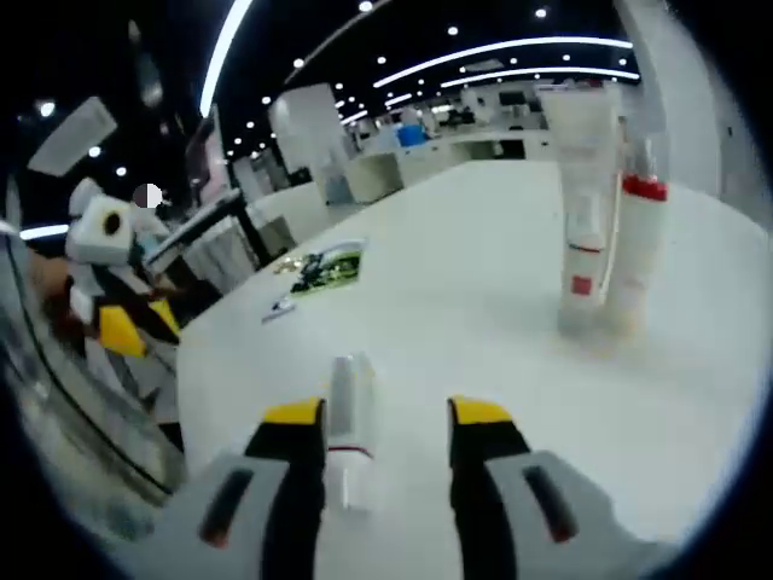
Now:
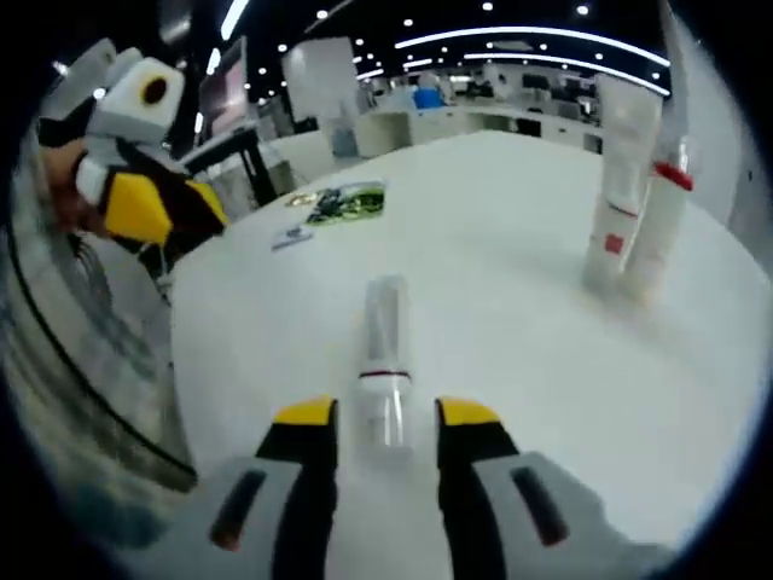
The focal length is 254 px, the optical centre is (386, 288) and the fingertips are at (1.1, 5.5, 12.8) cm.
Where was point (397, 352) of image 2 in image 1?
[355, 431]
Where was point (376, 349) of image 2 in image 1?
[338, 426]
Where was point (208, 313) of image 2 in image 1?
[208, 387]
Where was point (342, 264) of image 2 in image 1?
[320, 336]
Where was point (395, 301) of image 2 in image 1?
[353, 384]
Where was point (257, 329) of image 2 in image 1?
[249, 402]
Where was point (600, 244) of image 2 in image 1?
[568, 287]
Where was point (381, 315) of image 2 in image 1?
[342, 396]
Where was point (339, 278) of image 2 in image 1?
[320, 350]
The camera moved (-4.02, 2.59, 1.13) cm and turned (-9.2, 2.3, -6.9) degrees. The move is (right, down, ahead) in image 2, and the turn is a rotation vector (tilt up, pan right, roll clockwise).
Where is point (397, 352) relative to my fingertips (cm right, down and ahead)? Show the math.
Match in image 1: (355, 431)
Lens distortion: too large to triangulate
Depth by eye ≈ 13.3 cm
Right of the camera = (x - centre x) · depth / focal length = (397 - 386) · 13.3 / 254 = 0.6 cm
Down from the camera = (y - centre y) · depth / focal length = (352 - 288) · 13.3 / 254 = 3.4 cm
Offset = (right, down, depth) - fingertips = (0.6, 3.4, 13.3) - (1.1, 5.5, 12.8) = (-0.5, -2.1, 0.5) cm
Between the fingers? no
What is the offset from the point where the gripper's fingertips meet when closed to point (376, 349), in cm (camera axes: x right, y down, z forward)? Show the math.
Match in image 1: (338, 426)
Lens distortion: too large to triangulate
Depth by eye ≈ 13.5 cm
Right of the camera = (x - centre x) · depth / focal length = (376 - 386) · 13.5 / 254 = -0.5 cm
Down from the camera = (y - centre y) · depth / focal length = (349 - 288) · 13.5 / 254 = 3.2 cm
Offset = (right, down, depth) - fingertips = (-0.5, 3.2, 13.5) - (1.1, 5.5, 12.8) = (-1.6, -2.3, 0.7) cm
Between the fingers? no
